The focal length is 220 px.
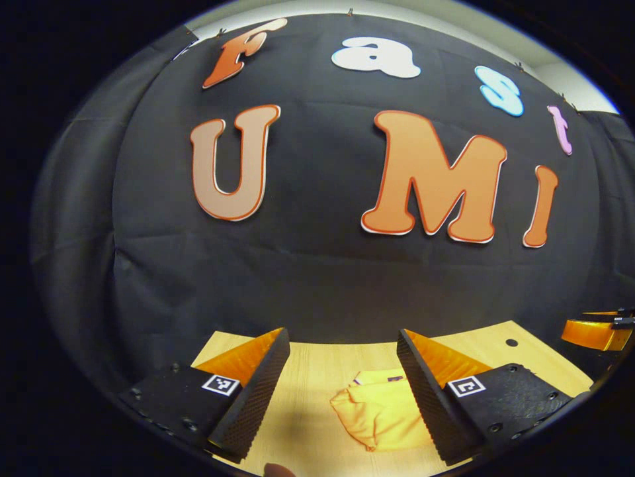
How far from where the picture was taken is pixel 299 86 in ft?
1.25

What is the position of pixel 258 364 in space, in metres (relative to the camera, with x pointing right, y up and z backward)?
(-0.037, -0.080, -0.098)

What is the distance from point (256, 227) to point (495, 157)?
645mm

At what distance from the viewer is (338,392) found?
1.183 feet

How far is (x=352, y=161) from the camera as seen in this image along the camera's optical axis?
428 millimetres

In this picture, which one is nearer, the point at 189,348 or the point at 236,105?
the point at 236,105

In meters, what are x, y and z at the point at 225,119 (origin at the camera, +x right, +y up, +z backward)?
(-0.245, 0.339, -0.424)

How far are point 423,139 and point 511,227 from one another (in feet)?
1.28

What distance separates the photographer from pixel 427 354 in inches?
3.72

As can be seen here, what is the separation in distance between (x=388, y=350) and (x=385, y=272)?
0.906 feet

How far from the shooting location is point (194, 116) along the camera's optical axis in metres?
0.42

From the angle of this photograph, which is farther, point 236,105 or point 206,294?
point 206,294

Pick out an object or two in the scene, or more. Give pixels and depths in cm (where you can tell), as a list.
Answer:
- light wooden table (318, 371): 43.7 cm
- yellow shirt (379, 411)

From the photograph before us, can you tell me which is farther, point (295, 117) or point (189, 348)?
point (189, 348)

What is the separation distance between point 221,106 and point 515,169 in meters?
0.83

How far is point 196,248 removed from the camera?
515 mm

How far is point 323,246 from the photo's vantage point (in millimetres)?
491

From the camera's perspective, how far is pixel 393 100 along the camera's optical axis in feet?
1.20
